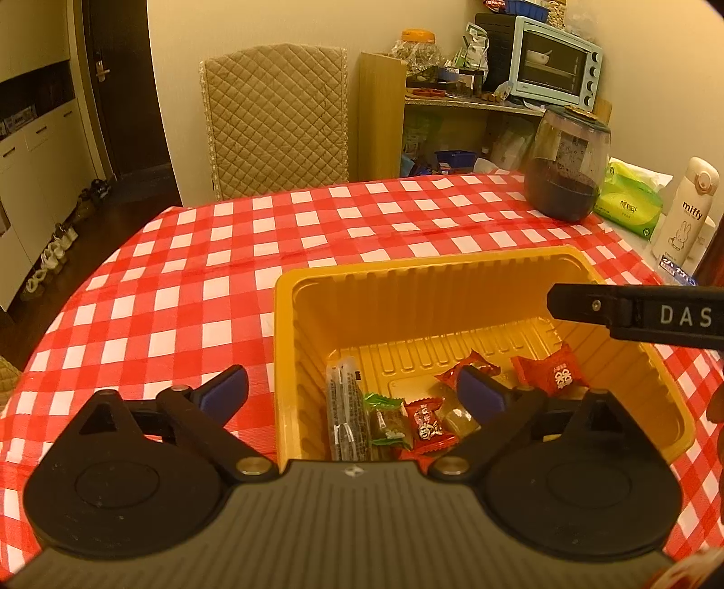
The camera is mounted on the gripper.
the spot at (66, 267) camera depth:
1.544 m
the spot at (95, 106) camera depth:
1.902 m
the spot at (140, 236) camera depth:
0.398 m
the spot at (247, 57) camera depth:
0.761 m
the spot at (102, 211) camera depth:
2.011 m
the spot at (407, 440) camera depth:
0.202 m
